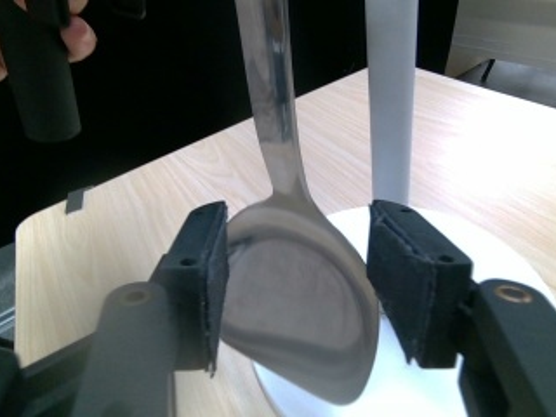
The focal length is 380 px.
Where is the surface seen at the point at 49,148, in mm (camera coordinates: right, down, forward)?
(-708, -186, 1140)

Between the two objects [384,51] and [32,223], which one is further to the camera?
[32,223]

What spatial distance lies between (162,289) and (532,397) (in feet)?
0.19

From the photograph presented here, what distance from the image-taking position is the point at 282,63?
0.12 metres

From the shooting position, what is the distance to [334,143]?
18.54 inches

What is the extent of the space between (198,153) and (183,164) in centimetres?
2.7

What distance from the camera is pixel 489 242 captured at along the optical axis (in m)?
0.30

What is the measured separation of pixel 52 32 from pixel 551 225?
1.253 ft

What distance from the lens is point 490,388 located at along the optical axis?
6.6cm

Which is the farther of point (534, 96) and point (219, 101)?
point (534, 96)

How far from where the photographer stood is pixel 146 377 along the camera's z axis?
0.160 feet

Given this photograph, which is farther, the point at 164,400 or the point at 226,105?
the point at 226,105

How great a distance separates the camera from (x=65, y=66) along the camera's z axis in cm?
21.6

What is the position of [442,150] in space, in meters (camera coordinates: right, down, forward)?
(0.179, -0.064, 0.418)

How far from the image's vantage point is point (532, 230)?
12.41 inches

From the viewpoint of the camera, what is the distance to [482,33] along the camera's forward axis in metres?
1.49

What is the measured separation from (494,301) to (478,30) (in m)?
1.76

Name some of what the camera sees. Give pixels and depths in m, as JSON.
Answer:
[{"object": "bowl", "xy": [297, 304], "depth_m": 0.158}]
